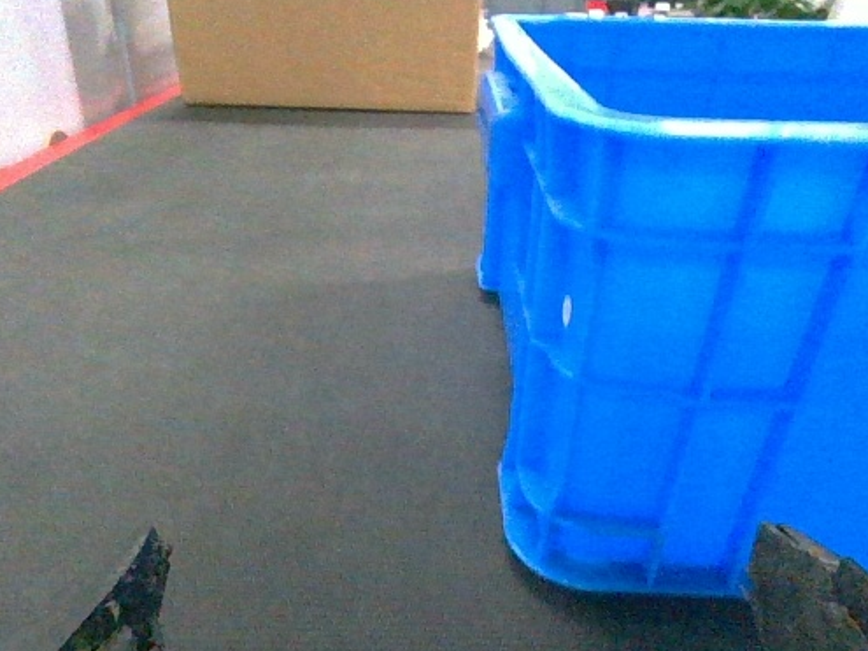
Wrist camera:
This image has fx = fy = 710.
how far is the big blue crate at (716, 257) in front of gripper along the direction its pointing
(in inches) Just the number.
4.2

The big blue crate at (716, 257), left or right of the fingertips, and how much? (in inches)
right: 2.9

